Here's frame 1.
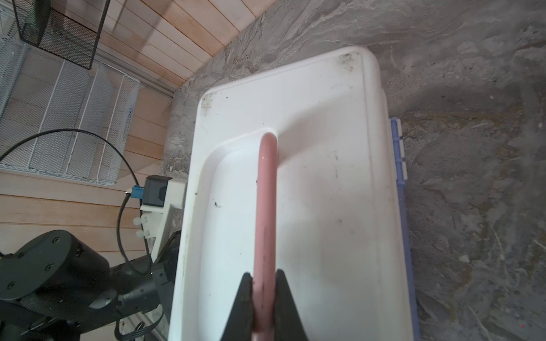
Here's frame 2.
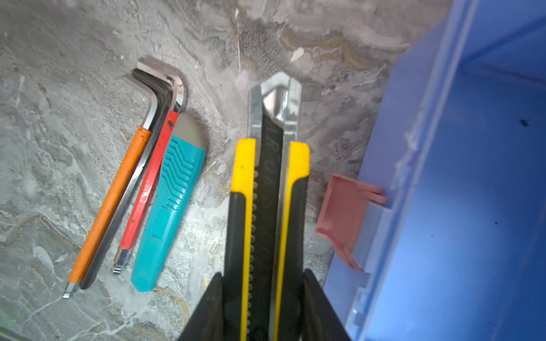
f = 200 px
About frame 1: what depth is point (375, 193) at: 102 millimeters.
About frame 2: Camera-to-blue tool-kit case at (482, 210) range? 172 millimeters.
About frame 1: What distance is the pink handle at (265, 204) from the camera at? 88 millimeters.
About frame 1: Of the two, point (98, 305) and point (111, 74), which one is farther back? Point (111, 74).
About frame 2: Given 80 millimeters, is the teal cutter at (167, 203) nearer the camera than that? No.
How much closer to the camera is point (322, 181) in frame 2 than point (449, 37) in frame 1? 45 millimeters.
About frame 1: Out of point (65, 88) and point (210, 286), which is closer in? Point (210, 286).
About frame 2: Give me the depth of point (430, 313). 178 millimeters.
